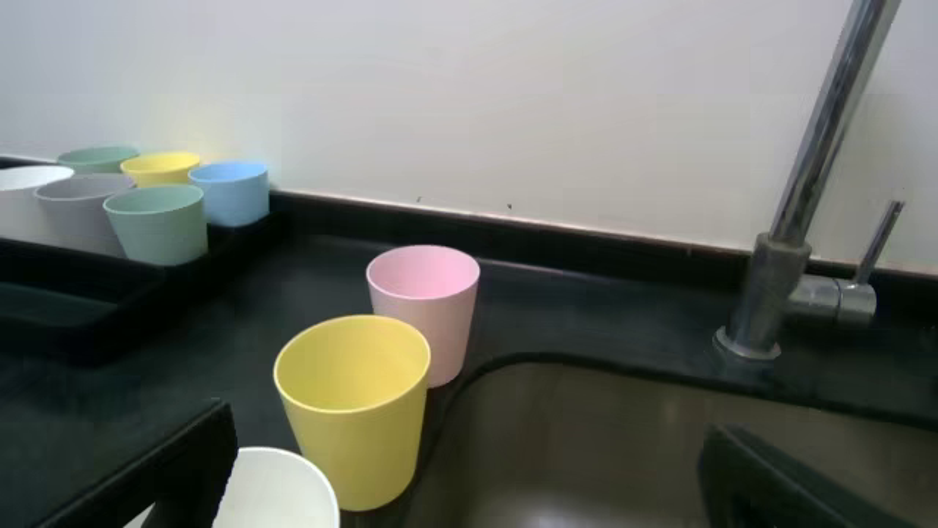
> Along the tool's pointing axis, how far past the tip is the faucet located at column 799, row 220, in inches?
9.8 inches
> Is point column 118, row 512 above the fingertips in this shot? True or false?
false
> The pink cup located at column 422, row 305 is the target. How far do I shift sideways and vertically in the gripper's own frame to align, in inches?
1.2 inches left, 3.6 inches down
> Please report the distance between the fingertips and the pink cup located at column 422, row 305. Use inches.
8.1 inches
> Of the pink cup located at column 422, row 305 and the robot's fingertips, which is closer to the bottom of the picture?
the robot's fingertips
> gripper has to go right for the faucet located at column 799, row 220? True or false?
true
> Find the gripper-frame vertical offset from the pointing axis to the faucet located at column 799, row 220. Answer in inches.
2.3 inches down
